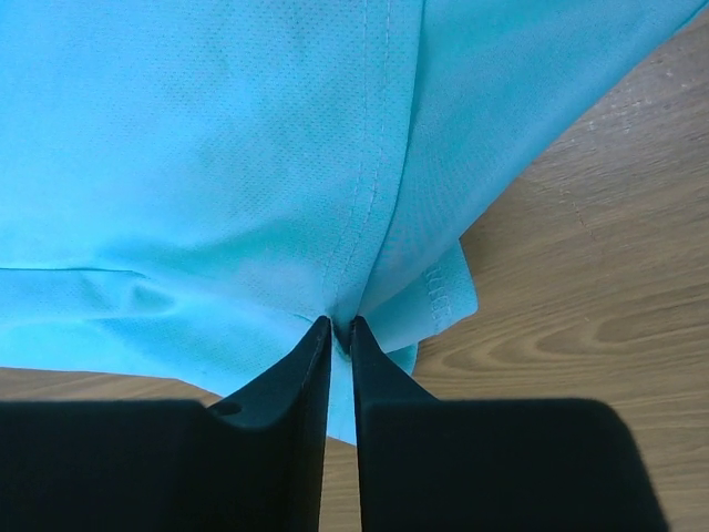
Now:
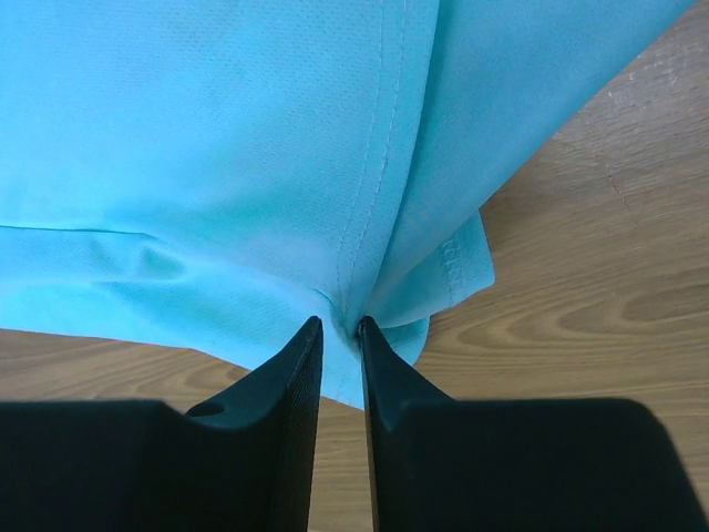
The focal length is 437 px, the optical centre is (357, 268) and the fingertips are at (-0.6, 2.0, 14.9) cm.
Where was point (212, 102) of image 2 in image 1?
[203, 152]
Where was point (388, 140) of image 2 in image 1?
[376, 175]
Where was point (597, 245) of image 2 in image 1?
[569, 274]
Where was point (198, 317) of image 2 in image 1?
[190, 349]
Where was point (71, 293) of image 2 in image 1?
[63, 329]
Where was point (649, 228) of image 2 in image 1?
[616, 258]
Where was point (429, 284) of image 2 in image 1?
[415, 312]
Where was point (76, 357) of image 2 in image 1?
[65, 391]
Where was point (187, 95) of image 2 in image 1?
[180, 147]
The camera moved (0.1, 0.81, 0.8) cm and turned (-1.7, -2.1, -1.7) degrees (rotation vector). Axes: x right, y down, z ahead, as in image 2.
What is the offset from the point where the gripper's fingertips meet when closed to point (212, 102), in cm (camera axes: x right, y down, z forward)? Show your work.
Same point in image 1: (203, 152)
Lens distortion: small
Without the rotation = (203, 152) rotated by (1.7, 2.1, 1.7) degrees = (223, 135)
Shift in y = 135 − 102 = 33 px
Pixels from centre = 135 − 268 = -133 px
Depth = (focal length × move down − pixels from centre × move ahead) ÷ shift = (437 × 0.81 − (-133) × 0.8) ÷ 33 = (353.97 − (-106.4)) ÷ 33 = 460.37 ÷ 33 = 14.0 cm
Right of the camera = (x − centre x) × depth ÷ focal length = (212 − 357) × 14.0 ÷ 437 = -4.6 cm
Down from the camera = (y − centre y) × depth ÷ focal length = (102 − 268) × 14.0 ÷ 437 = -5.3 cm
From the fingertips = (right, down, depth) − fingertips = (-4.6, -5.3, 14.0) − (-0.6, 2.0, 14.9) = (-4.0, -7.3, -0.9) cm
Is that point where the fingertips would close? no
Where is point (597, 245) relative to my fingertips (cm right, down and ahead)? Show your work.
Same point in image 1: (569, 274)
Lens distortion: small
Without the rotation = (569, 274) rotated by (1.7, 2.1, 1.7) degrees = (589, 268)
Shift in y = 268 − 245 = 23 px
Pixels from centre = 268 − 268 = 0 px
Depth = (focal length × move down − pixels from centre × move ahead) ÷ shift = (437 × 0.81 − 0 × 0.8) ÷ 23 = (353.97 − 0) ÷ 23 = 353.97 ÷ 23 = 15.4 cm
Right of the camera = (x − centre x) × depth ÷ focal length = (597 − 357) × 15.4 ÷ 437 = 8.5 cm
Down from the camera = (y − centre y) × depth ÷ focal length = (245 − 268) × 15.4 ÷ 437 = -0.8 cm
From the fingertips = (right, down, depth) − fingertips = (8.5, -0.8, 15.4) − (-0.6, 2.0, 14.9) = (9.1, -2.8, 0.5) cm
Is that point where the fingertips would close? no
